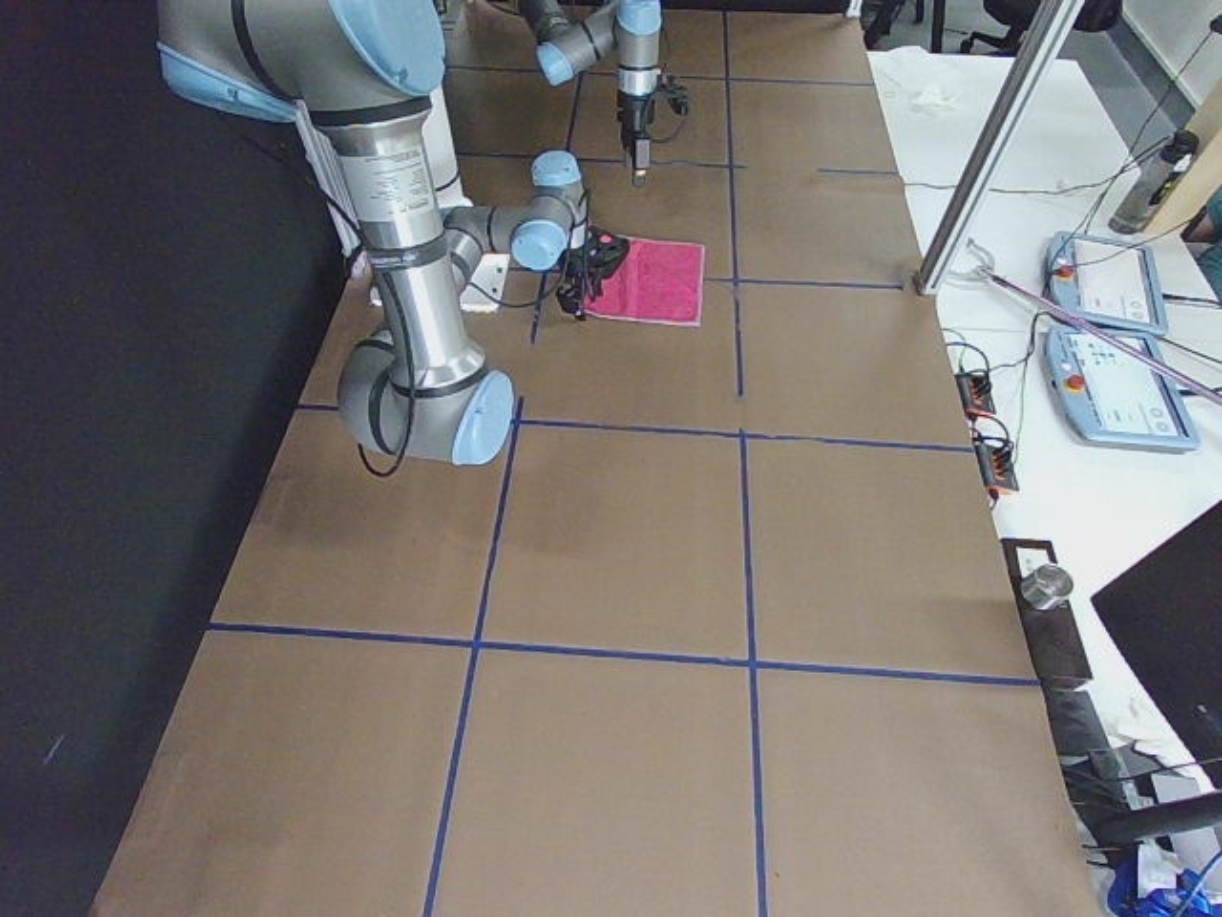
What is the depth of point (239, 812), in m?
0.900
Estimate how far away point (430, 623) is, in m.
1.041
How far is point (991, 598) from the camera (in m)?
1.063
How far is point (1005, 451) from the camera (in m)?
1.279
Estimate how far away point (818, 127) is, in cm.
179.5
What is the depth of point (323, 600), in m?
1.061
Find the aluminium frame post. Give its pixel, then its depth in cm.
(988, 165), 119.1 cm
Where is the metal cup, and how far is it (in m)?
(1045, 587), 1.086 m
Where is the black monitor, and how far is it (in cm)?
(1167, 606), 87.8 cm
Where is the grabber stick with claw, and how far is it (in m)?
(990, 274), 1.628 m
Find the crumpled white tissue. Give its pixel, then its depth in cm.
(938, 102), 203.2 cm
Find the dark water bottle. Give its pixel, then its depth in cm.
(1179, 149), 156.5 cm
